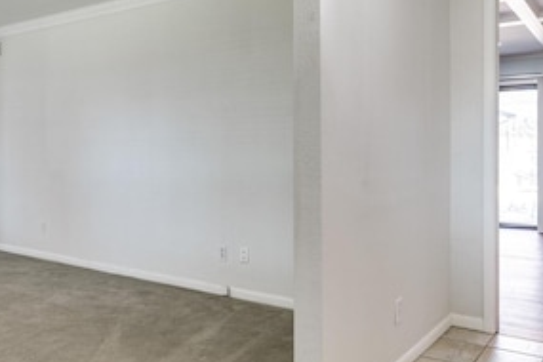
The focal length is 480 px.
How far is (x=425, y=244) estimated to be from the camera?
2.75 metres

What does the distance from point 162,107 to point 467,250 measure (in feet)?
9.30

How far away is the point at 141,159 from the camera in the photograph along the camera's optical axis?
15.1 feet

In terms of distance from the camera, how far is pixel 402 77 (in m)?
2.45

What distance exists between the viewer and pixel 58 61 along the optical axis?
5.35 metres

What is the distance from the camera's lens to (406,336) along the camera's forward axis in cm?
258

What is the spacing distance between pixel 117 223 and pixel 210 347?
223 centimetres

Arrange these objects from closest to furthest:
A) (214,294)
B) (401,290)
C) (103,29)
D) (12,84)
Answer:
(401,290) < (214,294) < (103,29) < (12,84)

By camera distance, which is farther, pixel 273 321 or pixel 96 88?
pixel 96 88

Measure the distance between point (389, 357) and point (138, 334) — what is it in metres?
1.67

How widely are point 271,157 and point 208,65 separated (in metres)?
0.98

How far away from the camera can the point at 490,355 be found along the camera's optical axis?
264cm

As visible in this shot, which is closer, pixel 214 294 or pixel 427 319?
pixel 427 319

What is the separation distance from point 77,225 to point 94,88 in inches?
55.1

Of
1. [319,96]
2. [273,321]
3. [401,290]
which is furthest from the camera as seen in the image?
[273,321]

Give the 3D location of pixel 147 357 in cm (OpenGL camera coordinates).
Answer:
(-67, -99, -295)

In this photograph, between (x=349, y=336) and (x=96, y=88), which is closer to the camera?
(x=349, y=336)

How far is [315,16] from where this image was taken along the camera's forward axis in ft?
6.09

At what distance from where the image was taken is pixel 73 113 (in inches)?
205

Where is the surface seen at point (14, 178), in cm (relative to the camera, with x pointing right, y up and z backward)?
(-284, 6, -600)

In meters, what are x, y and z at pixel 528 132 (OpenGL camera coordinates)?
(4.18, 0.79, -7.24)

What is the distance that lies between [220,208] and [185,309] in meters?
0.82

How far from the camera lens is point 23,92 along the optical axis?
228 inches
